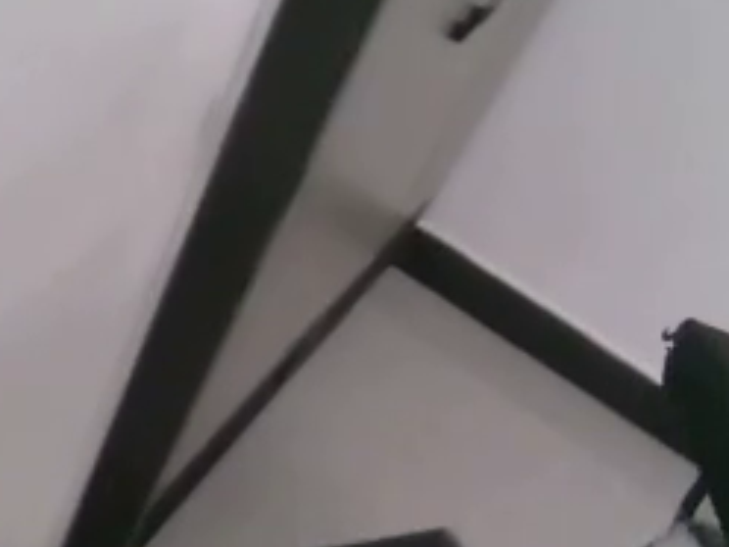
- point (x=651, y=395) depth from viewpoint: 1.125 metres
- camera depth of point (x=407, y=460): 0.976 metres
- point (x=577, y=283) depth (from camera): 1.092 metres
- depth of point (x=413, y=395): 1.048 metres
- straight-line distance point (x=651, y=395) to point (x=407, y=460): 0.319 metres
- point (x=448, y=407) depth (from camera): 1.061 metres
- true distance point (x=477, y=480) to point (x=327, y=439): 0.172 metres
